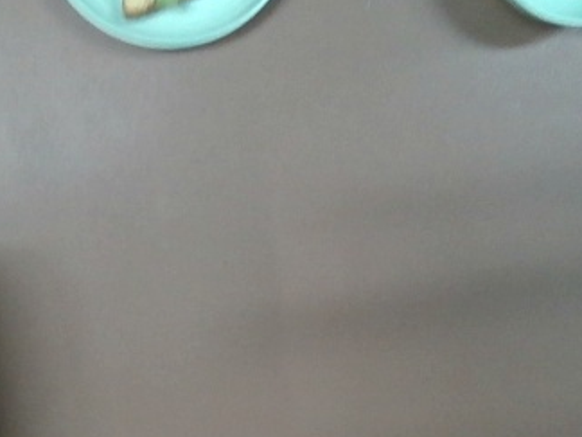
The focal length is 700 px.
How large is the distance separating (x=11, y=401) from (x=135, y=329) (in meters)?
0.131

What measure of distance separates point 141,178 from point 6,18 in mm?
166

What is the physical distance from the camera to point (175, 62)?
1.852 feet

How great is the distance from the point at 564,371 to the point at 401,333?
0.145 meters

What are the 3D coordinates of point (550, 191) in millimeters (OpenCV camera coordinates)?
(208, -20, 602)

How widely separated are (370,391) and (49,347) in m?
0.282

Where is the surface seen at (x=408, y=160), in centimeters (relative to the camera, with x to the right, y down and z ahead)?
(9.3, -4.5, 58.9)

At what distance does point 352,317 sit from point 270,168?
5.66 inches

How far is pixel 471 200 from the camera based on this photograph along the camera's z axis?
0.597 metres

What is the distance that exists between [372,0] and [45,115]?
27.5 cm

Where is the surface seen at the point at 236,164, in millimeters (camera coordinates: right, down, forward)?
(-46, -43, 576)

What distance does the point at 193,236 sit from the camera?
0.579 meters

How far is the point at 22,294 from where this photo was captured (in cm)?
56.9

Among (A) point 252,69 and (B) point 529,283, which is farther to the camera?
(B) point 529,283

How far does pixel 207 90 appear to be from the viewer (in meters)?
0.569

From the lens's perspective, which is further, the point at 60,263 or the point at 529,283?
the point at 529,283

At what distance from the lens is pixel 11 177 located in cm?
56.0

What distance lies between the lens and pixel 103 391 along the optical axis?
58.4 cm

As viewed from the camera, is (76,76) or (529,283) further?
(529,283)

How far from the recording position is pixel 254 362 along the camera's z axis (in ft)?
1.948

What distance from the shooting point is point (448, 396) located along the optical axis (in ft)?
2.006
